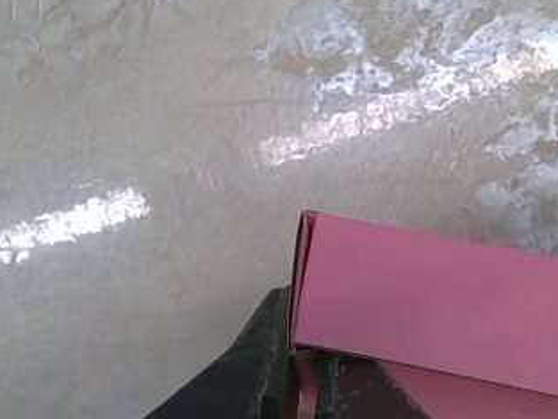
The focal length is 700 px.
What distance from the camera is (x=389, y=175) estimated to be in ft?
0.646

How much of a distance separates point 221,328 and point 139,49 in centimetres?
8.2

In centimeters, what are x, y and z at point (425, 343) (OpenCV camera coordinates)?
(2.3, 2.1, 10.7)

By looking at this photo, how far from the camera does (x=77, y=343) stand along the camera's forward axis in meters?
0.198

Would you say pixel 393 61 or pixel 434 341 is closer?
pixel 434 341

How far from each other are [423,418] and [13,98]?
159mm

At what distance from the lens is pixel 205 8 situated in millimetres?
200

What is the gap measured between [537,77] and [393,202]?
0.186 feet

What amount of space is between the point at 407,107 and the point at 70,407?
126mm

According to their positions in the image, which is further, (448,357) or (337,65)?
(337,65)

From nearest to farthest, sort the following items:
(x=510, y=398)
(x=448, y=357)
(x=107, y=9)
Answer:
(x=448, y=357), (x=510, y=398), (x=107, y=9)

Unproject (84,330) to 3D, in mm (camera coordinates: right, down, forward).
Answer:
(-53, 33, 198)

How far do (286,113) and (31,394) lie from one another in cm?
10.5

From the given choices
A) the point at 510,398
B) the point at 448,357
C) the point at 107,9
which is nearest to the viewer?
the point at 448,357

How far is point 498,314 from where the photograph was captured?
107mm

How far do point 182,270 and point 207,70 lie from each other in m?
0.057

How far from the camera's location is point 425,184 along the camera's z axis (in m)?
0.197

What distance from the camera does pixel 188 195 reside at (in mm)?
198

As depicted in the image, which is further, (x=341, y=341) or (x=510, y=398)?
(x=510, y=398)

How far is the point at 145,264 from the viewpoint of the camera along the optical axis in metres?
0.198

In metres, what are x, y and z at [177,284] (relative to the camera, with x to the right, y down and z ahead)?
(-0.028, 0.021, 0.198)

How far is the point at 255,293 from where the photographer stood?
7.76 inches

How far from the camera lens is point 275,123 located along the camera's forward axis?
7.81 inches
